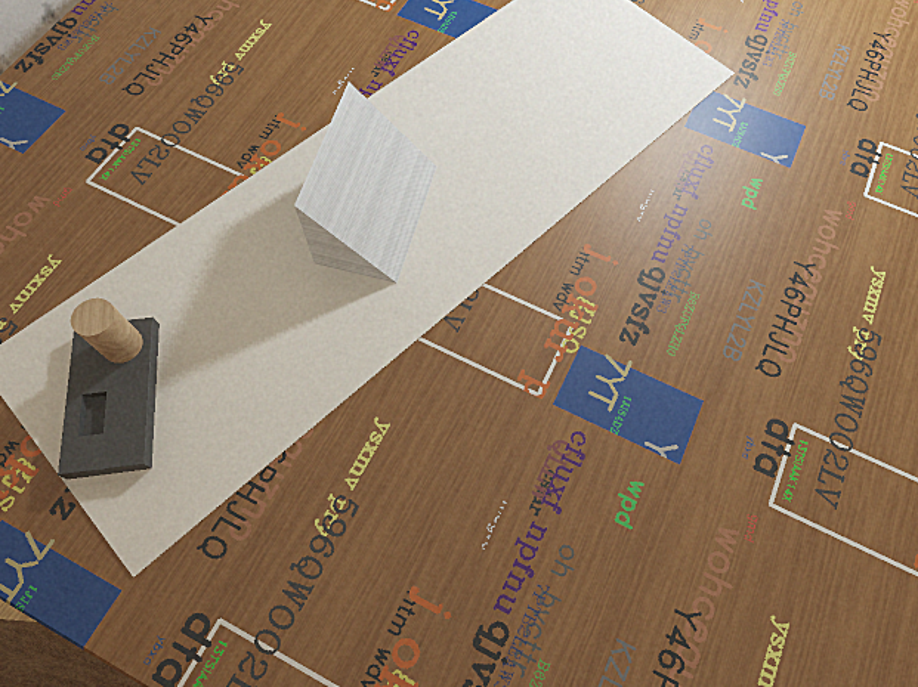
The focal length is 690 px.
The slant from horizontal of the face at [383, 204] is 49 degrees.
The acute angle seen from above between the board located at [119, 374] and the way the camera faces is 9 degrees.
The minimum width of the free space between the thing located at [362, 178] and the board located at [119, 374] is 12 centimetres.
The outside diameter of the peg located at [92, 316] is 3 centimetres.
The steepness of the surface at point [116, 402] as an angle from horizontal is 0 degrees.
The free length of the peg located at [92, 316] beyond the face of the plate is 5 centimetres.
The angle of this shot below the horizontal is 66 degrees.
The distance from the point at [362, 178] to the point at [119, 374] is 23 centimetres.
